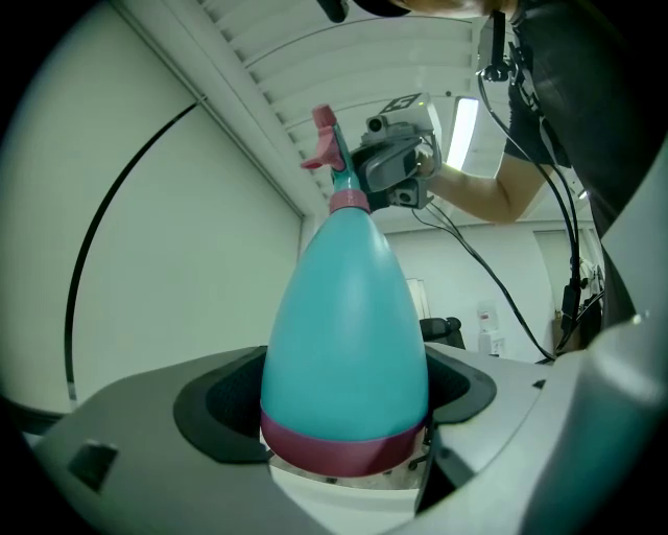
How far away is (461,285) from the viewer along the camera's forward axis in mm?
2109

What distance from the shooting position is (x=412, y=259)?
8.413 feet

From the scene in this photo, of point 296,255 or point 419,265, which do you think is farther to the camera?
point 419,265

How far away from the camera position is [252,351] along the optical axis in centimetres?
8.1

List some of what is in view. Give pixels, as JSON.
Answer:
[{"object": "magenta band", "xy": [339, 448]}, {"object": "pink trigger", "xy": [324, 141]}, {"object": "pink collar", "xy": [350, 202]}]

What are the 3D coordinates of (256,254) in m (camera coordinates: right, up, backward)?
(-0.767, 0.125, -1.342)

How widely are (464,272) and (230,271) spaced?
119.97 inches

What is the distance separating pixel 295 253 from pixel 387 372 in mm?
2069

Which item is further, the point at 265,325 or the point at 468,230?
the point at 468,230

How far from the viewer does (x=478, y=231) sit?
230.1 cm

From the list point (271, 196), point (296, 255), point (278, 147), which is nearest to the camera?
point (278, 147)

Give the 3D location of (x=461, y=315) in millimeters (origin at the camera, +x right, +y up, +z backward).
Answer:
(1801, -698, -1958)

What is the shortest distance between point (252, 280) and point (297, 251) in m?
0.90

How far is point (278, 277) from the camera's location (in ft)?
5.31

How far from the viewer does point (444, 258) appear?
2371 millimetres

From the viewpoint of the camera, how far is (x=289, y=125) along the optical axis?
1.31 metres

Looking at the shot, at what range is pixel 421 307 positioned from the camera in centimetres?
200.6

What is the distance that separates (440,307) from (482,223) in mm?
1842
